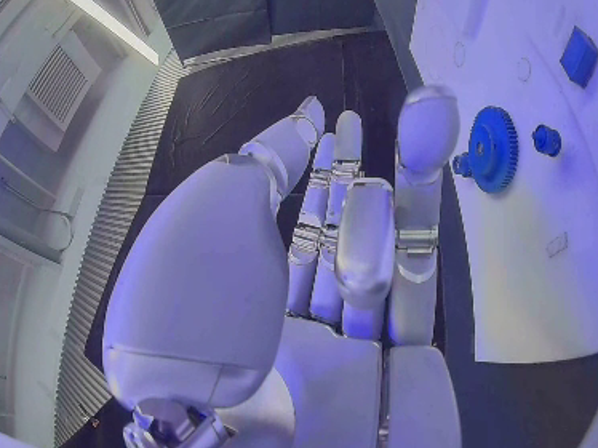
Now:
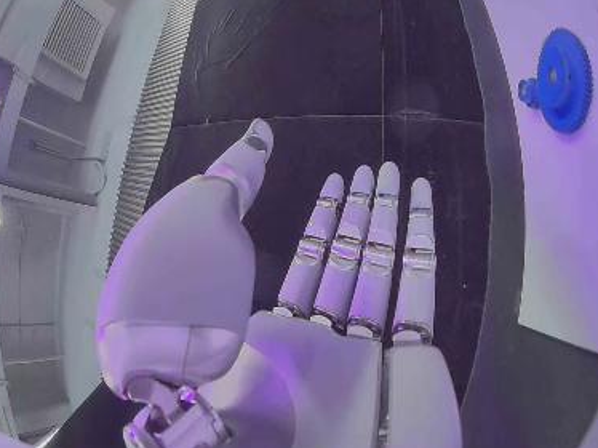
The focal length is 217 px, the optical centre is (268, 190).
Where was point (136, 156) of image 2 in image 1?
[106, 218]
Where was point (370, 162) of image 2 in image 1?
hidden
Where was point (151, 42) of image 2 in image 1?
[131, 109]
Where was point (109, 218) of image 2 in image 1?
[72, 278]
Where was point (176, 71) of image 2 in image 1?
[154, 141]
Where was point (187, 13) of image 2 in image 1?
[170, 87]
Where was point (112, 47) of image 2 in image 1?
[94, 105]
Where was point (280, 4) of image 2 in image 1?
[255, 90]
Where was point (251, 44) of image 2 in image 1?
[227, 125]
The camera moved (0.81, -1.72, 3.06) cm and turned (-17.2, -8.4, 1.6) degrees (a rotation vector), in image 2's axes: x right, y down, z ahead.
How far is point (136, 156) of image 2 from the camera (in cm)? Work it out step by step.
In image 1: (106, 218)
Lens distortion: too large to triangulate
Depth ≈ 112.6 cm
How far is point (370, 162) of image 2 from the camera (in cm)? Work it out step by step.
In image 1: hidden, so can't triangulate
Depth ≈ 60.8 cm
